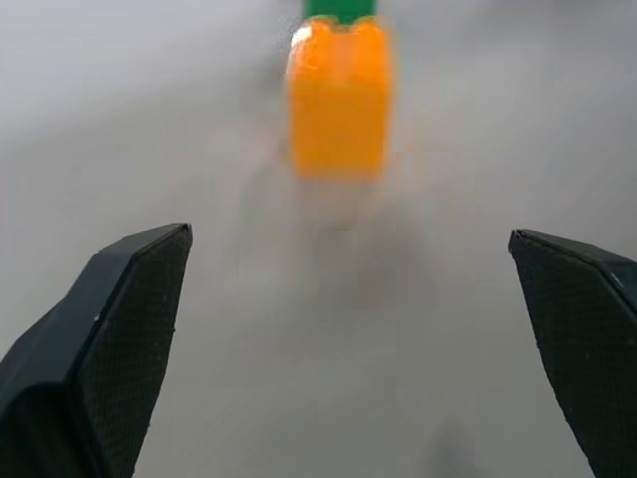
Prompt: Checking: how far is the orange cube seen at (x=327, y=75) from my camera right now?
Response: Looks like 0.159 m.

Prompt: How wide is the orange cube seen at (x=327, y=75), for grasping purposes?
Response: The orange cube seen at (x=327, y=75): about 0.034 m.

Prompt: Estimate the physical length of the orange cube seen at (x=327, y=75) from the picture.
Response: Around 0.054 m, longest side.

